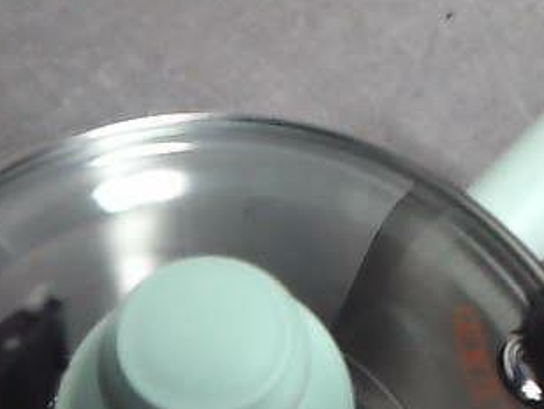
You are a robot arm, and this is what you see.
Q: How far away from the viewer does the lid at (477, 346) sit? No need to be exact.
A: Estimated at 17 cm.
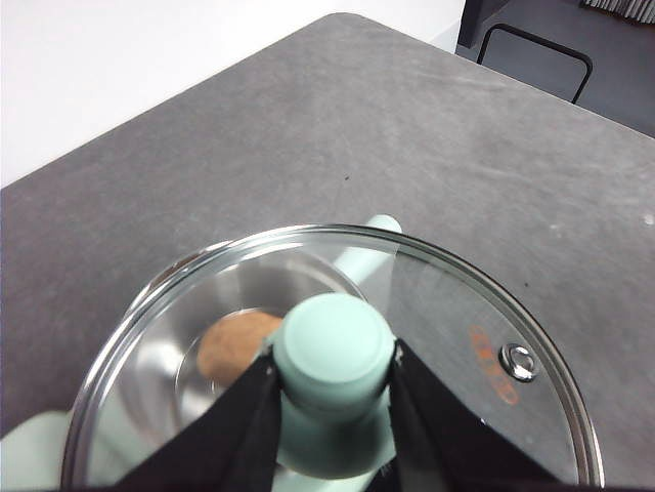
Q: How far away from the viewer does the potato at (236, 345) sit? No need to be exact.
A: Estimated at 17 cm.
